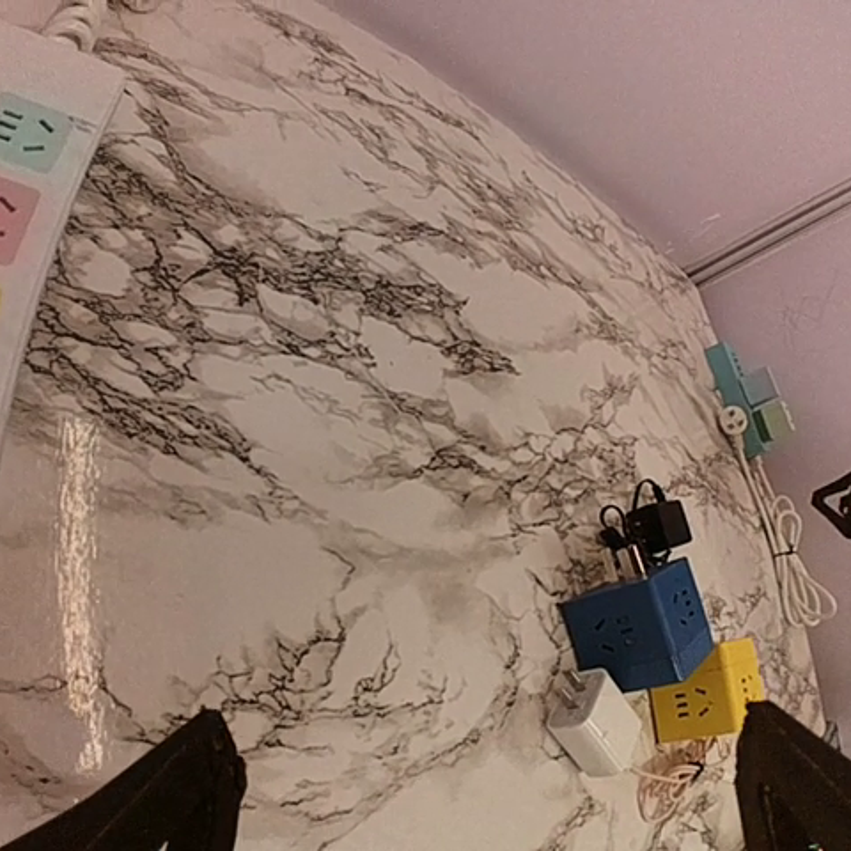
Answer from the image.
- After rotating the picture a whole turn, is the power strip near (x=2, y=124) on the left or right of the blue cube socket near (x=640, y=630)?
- Left
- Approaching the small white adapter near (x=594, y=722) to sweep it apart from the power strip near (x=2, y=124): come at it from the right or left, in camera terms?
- Left
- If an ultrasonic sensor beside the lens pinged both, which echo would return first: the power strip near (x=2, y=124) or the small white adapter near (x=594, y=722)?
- The power strip
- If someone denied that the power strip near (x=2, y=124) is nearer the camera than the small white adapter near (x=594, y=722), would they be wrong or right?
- Wrong
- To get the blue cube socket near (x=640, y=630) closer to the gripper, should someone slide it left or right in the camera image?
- Left
